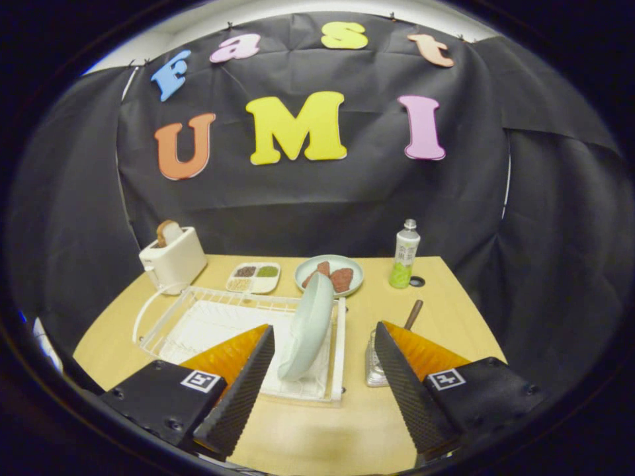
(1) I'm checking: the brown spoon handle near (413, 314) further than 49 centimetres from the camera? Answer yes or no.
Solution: no
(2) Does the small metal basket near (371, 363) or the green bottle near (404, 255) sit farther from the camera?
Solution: green bottle
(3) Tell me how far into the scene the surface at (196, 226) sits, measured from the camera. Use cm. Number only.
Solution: 79.0
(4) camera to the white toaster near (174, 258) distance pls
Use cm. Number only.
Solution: 51.3
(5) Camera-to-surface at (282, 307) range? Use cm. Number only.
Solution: 48.2
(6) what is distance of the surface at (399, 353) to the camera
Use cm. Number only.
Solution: 9.2
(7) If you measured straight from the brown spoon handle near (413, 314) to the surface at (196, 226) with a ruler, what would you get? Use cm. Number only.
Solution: 85.0
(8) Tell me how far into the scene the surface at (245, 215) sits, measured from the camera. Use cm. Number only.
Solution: 76.6
